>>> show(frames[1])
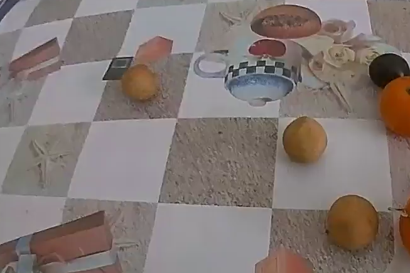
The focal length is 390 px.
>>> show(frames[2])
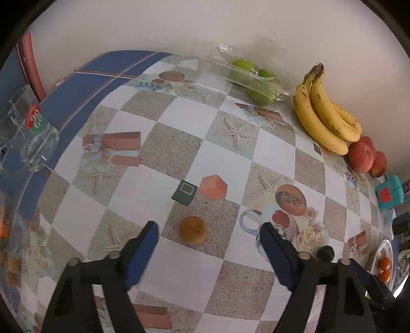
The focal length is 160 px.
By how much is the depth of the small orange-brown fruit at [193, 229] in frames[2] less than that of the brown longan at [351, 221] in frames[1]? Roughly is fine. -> 5 cm
